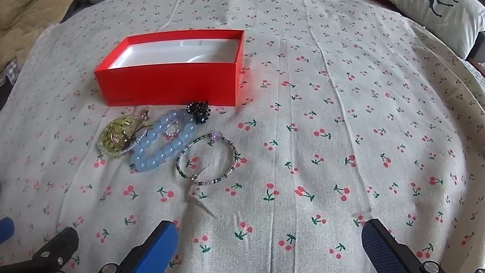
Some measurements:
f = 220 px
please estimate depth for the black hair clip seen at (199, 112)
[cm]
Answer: Roughly 21 centimeters
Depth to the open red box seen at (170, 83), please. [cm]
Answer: Roughly 21 centimeters
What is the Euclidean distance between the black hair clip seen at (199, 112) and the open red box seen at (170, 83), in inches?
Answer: Roughly 2 inches
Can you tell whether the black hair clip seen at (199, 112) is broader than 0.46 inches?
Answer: Yes
